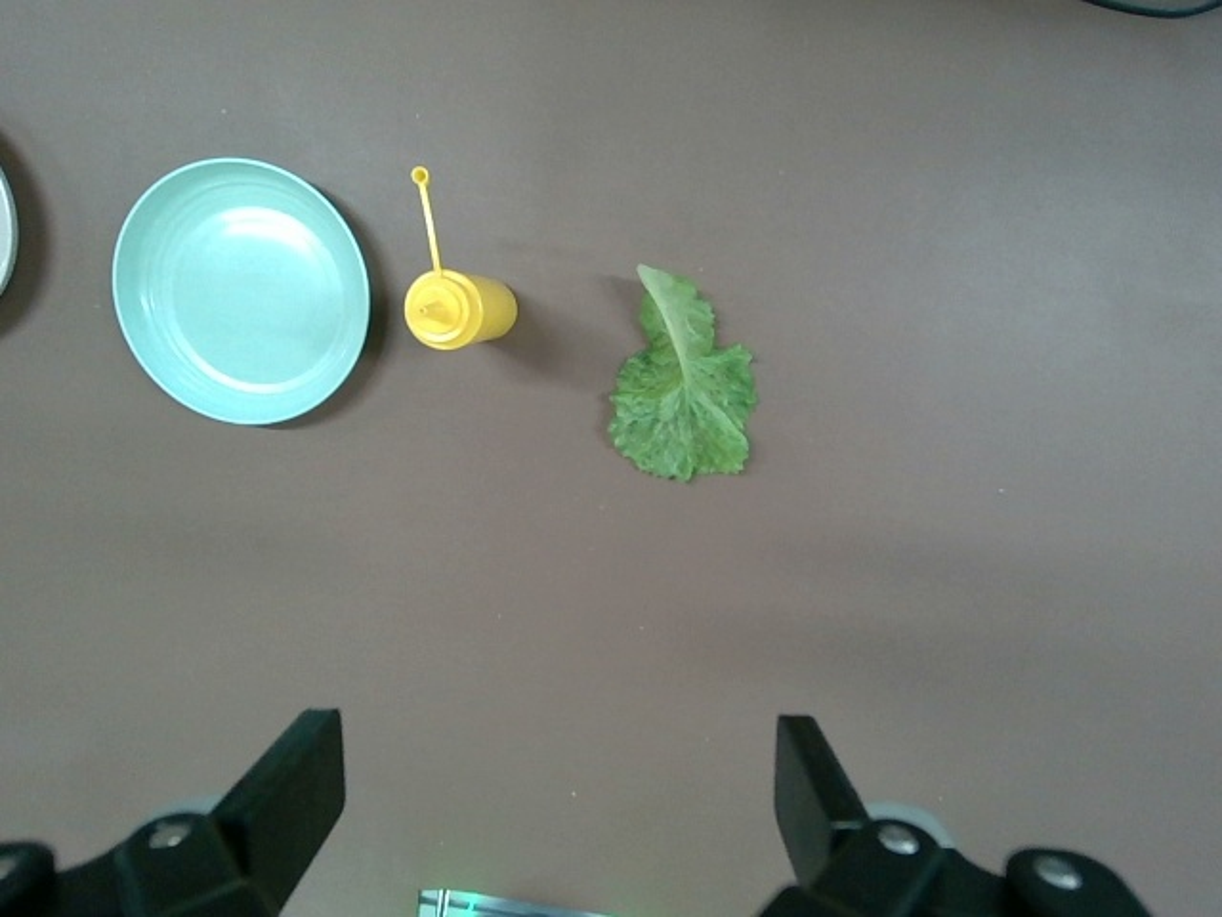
> Nudge the green lettuce leaf a little leftward in the picture: are the yellow squeeze bottle at column 455, row 310 and the green lettuce leaf then further apart or closer together?
Closer together.
> Which way do you tap the green lettuce leaf, right or left in this view, to close the gap between it and the yellow squeeze bottle at column 455, row 310?
Left.
> Suppose a camera move to centre the mint-green plate at column 239, row 277 is too large. Which side of centre will the mint-green plate at column 239, row 277 end up on, right or left?
Right.
